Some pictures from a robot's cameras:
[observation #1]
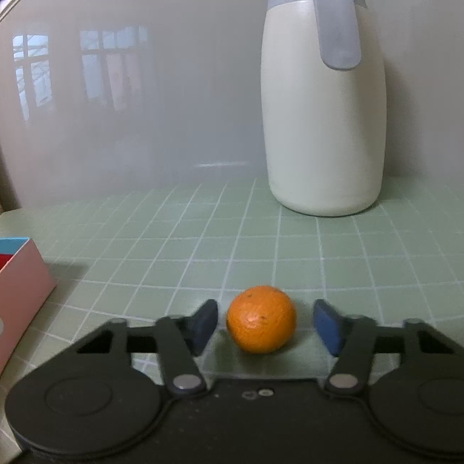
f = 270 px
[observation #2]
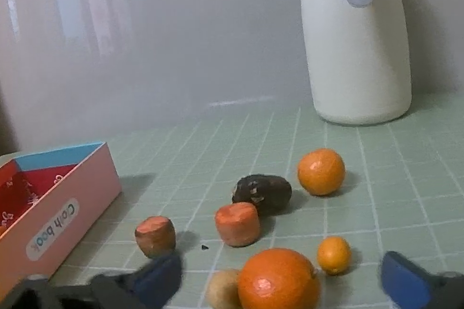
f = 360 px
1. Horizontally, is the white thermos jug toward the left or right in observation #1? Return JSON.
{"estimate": "right"}
